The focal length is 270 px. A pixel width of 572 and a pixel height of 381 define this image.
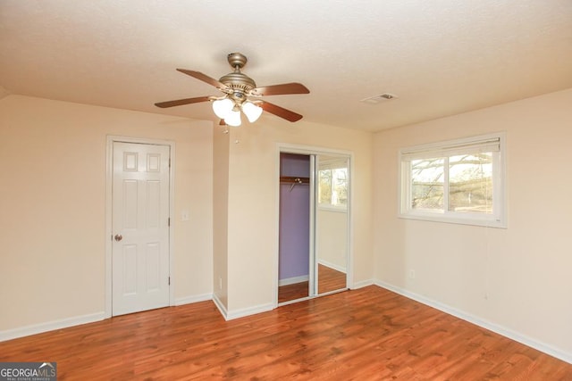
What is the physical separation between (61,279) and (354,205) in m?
3.75

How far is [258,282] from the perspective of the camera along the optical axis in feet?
11.2

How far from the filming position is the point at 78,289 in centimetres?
301

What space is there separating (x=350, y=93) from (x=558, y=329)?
9.57ft

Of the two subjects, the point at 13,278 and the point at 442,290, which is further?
the point at 442,290

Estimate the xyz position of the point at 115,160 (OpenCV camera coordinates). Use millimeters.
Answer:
(-1993, -356, 3197)

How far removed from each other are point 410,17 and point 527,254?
2660 millimetres

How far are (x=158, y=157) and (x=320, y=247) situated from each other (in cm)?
248

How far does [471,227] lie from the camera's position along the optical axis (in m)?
3.18

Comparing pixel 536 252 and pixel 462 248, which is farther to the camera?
pixel 462 248

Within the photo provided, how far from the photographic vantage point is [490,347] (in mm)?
2656

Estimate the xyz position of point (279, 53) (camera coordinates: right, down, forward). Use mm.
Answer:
(-45, -928, 1842)

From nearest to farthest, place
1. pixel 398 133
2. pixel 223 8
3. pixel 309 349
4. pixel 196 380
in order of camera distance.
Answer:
pixel 223 8 < pixel 196 380 < pixel 309 349 < pixel 398 133

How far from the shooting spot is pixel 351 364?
2.39m

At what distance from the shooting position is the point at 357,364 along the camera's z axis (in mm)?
2395

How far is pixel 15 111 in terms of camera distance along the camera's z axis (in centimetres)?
272

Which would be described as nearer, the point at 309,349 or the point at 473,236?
the point at 309,349

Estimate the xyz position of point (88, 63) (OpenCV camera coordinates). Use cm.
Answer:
(-145, -94, 202)

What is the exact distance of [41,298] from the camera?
9.34 ft

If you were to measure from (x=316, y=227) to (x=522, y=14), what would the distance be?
9.69 feet

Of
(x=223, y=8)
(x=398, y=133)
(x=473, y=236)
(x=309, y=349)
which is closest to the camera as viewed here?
(x=223, y=8)

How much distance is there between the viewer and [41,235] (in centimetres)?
284

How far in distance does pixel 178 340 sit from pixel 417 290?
3090mm
